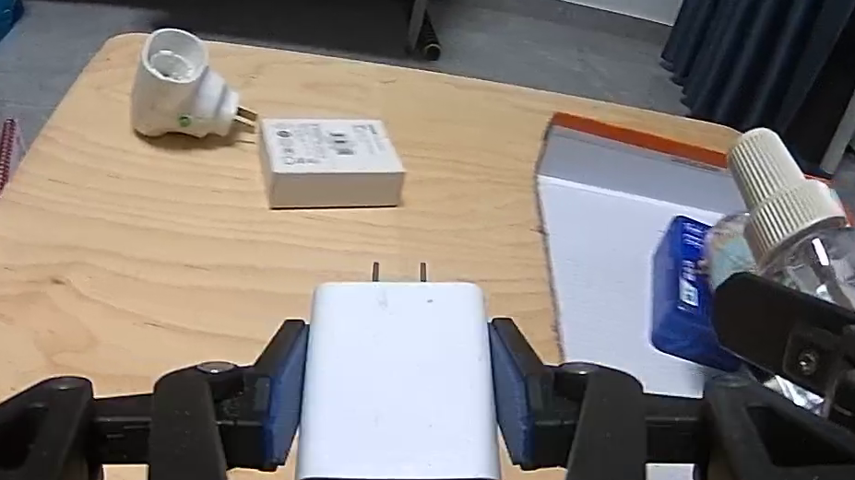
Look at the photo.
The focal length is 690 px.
Query: Any idea how wide the flat white box is in millimetres? Number only.
Result: 75
Query: Now determine: the wooden table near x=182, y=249 or the white charger, which is farther from the camera?
Result: wooden table
Query: In terms of depth, which comes first from the camera: the dark blue pack or the flat white box?
Result: dark blue pack
Query: What's the depth to the white plug adapter in millimetres? Number only.
Result: 359
